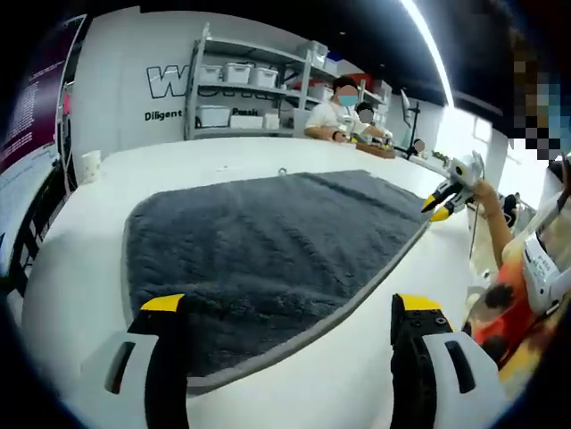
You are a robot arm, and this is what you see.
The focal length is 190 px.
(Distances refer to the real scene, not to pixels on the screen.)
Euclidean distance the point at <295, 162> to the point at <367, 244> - 43.5 cm
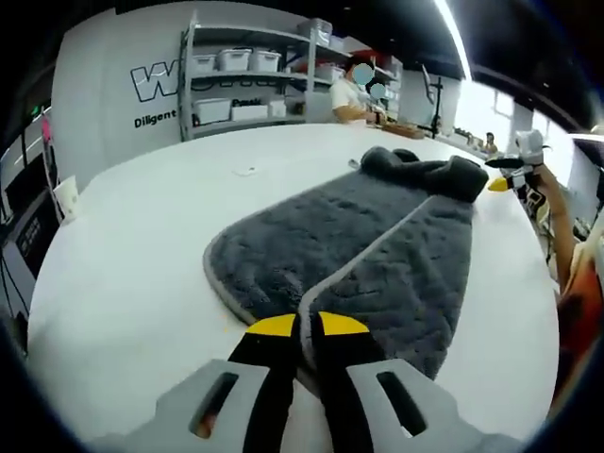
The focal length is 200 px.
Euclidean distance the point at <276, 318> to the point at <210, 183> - 27.4 cm
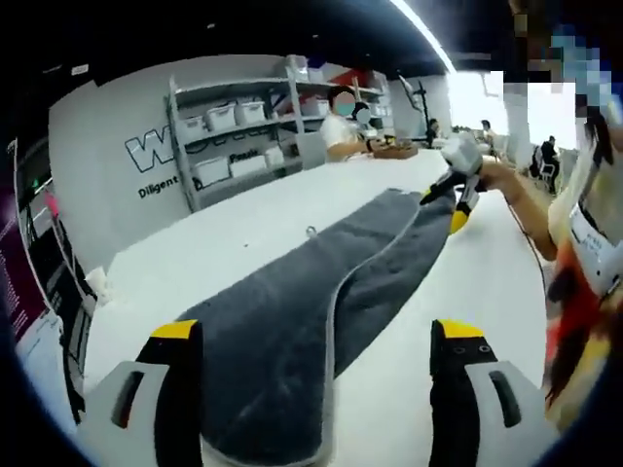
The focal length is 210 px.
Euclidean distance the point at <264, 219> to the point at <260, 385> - 48.6 cm
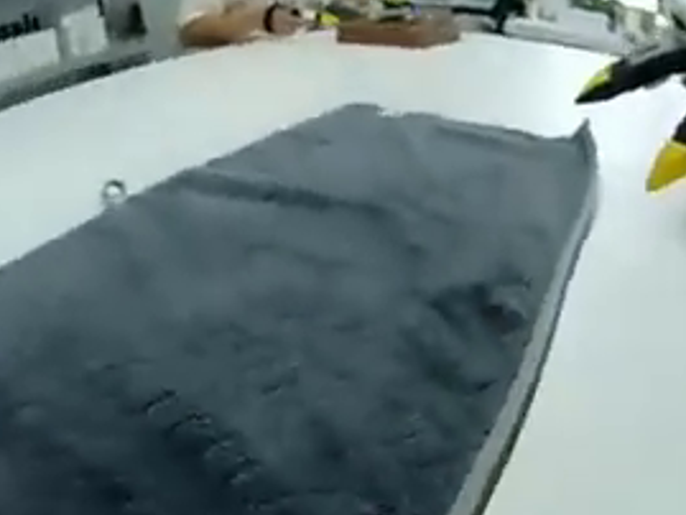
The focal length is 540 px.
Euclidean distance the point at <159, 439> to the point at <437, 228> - 22.5 cm
